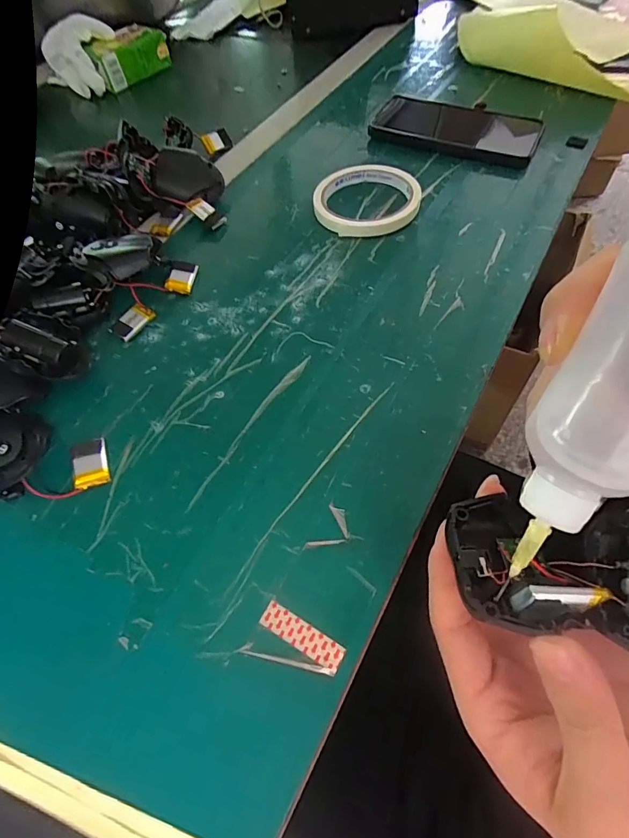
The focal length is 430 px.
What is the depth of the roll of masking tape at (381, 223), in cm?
38.9
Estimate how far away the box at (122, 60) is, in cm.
61.1
